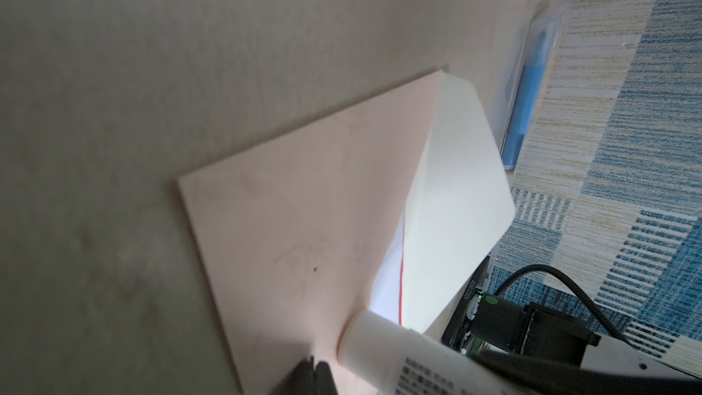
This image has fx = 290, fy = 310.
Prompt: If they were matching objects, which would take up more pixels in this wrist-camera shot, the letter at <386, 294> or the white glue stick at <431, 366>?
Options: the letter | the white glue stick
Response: the white glue stick

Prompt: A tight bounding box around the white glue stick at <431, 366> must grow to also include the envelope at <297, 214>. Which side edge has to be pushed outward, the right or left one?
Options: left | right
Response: left

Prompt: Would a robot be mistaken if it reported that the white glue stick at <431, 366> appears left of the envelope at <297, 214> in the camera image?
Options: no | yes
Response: yes

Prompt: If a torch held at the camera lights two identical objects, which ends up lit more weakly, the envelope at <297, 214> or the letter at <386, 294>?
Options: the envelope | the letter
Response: the letter

